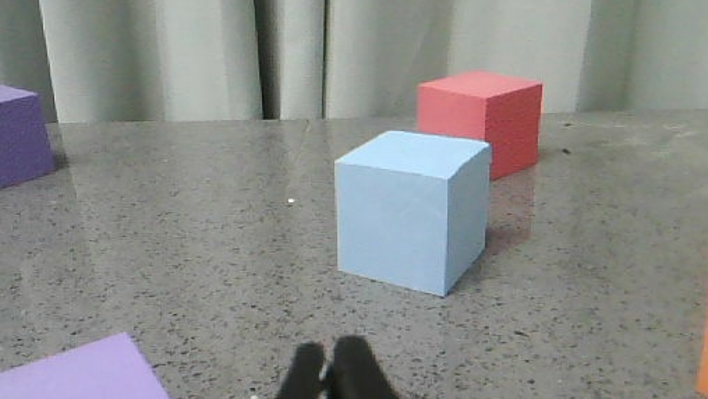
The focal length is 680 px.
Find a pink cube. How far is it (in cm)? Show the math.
Position in the image: (491, 108)
Edges: (418, 119), (538, 129)
Apparent size = √((538 − 418)² + (129 − 119)²) = 120 px
Physical size ≈ 8.4 cm
Depth = focal length × physical size ÷ apparent size = 680 × 8.4 ÷ 120 = 47.6 cm
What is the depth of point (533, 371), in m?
0.274
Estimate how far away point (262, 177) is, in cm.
49.4
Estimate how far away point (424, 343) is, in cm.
29.4
